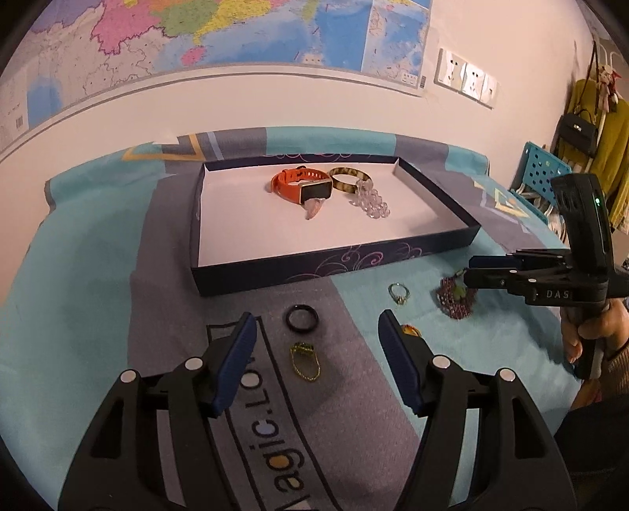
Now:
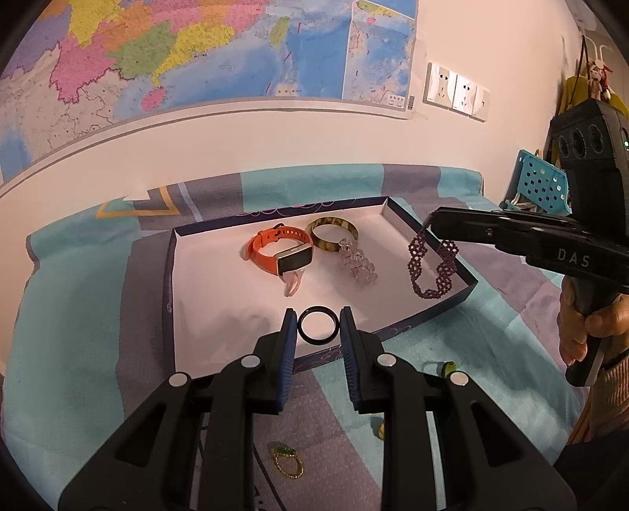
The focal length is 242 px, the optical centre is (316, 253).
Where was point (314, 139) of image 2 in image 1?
[334, 104]
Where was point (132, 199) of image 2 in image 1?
[162, 143]
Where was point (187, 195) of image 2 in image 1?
[215, 142]
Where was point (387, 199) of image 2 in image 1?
[399, 159]
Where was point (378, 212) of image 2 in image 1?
[390, 171]
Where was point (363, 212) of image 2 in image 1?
[377, 168]
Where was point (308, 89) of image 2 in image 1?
[332, 60]
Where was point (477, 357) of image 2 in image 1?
[484, 292]
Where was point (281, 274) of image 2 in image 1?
[303, 202]
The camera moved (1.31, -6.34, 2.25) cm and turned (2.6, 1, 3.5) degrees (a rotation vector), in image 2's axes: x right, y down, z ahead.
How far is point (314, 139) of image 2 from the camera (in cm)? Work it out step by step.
Match in image 1: (334, 104)
Lens distortion: too large to triangulate
Estimated depth ≈ 35.2 cm
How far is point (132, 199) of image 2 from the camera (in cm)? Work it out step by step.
Match in image 1: (162, 143)
Lens distortion: too large to triangulate
Estimated depth ≈ 26.9 cm
